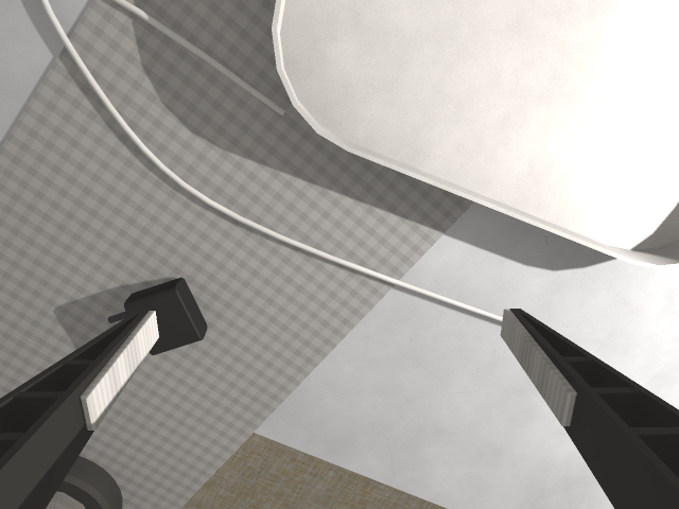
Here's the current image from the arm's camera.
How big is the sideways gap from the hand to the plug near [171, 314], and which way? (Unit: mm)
It's 95 mm to the left.
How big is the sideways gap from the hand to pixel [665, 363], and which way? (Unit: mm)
It's 241 mm to the right.
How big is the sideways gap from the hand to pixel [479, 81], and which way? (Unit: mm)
It's 82 mm to the right.
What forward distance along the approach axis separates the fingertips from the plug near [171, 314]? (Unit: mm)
That'd be 139 mm.
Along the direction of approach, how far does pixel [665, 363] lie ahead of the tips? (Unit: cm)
17.4 cm.
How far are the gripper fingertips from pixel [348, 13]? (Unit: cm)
18.3 cm in a straight line.
